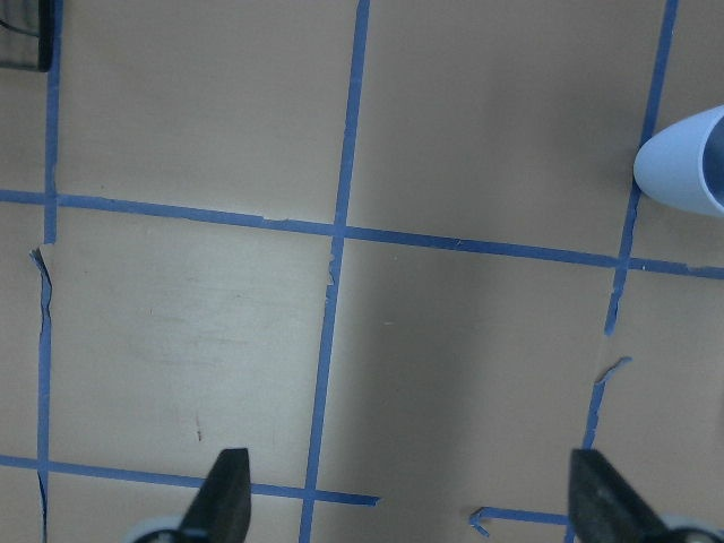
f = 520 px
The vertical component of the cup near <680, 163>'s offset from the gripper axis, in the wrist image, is 0.110 m up.
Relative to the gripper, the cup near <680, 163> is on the right.
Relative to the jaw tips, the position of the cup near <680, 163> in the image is higher.
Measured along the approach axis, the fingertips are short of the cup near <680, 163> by 0.197 m.
